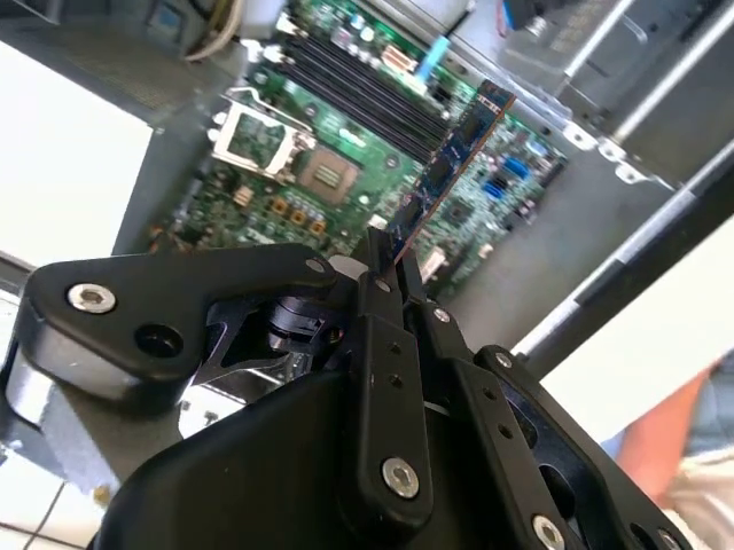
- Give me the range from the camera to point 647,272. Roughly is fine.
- 0.24 m
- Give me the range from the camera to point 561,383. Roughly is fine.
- 0.27 m
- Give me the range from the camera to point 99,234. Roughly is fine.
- 0.25 m
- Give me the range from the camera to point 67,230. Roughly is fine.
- 0.25 m
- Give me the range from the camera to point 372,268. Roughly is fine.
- 0.14 m
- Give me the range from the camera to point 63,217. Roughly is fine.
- 0.25 m
